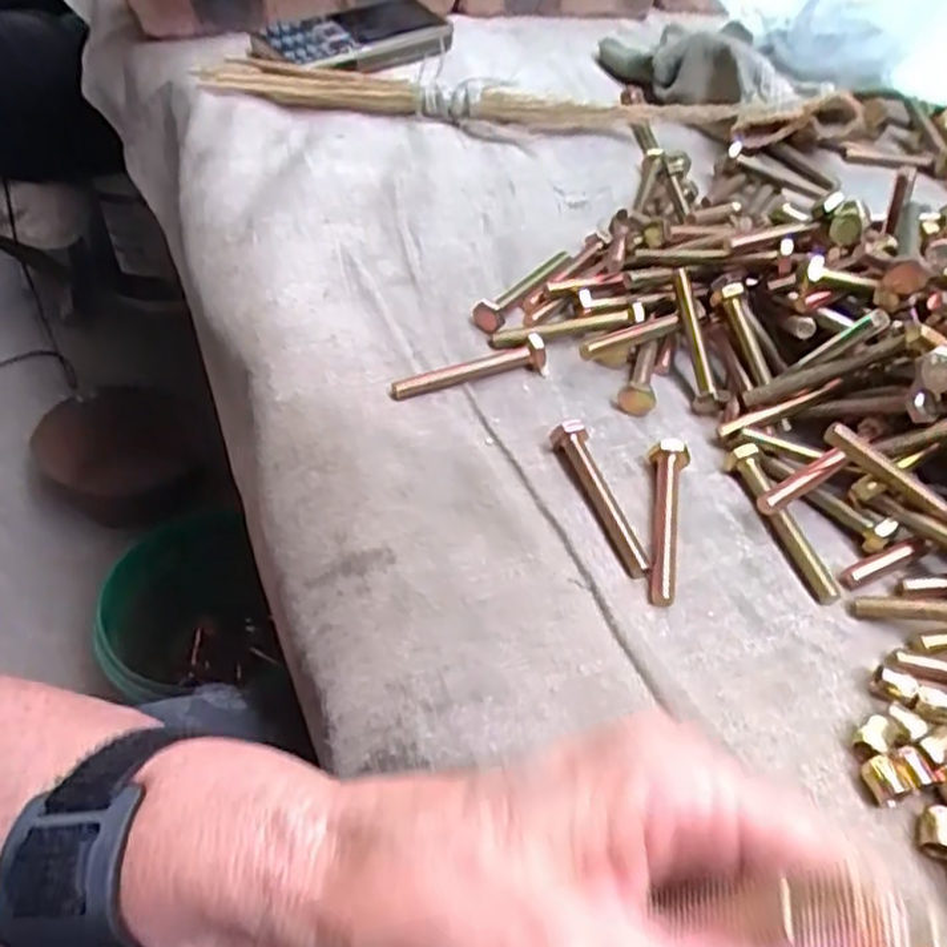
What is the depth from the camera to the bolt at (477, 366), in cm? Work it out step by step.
Edges: (395, 401), (545, 348)
Real size parallel to the image plane ≈ 6.5 cm
Apparent size = √((545 − 395)² + (401 − 348)²) = 159 px
Focal length ≈ 800 px
Distance from the camera = focal length × real size ÷ apparent size = 800 × 6.5 ÷ 159 = 32.7 cm
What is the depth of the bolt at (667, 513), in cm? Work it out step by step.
Edges: (669, 438), (669, 605)
Real size parallel to the image plane ≈ 5.9 cm
Apparent size = 605 − 438 = 167 px
Distance from the camera = focal length × real size ÷ apparent size = 800 × 5.9 ÷ 167 = 28.3 cm
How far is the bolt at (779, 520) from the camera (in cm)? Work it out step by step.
Edges: (736, 447), (835, 601)
Real size parallel to the image plane ≈ 6.5 cm
Apparent size = √((835 − 736)² + (601 − 447)²) = 183 px
Distance from the camera = focal length × real size ÷ apparent size = 800 × 6.5 ÷ 183 = 28.4 cm
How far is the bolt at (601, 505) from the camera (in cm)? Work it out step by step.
Edges: (561, 423), (635, 578)
Real size parallel to the image plane ≈ 6.2 cm
Apparent size = √((635 − 561)² + (578 − 423)²) = 172 px
Distance from the camera = focal length × real size ÷ apparent size = 800 × 6.2 ÷ 172 = 28.8 cm
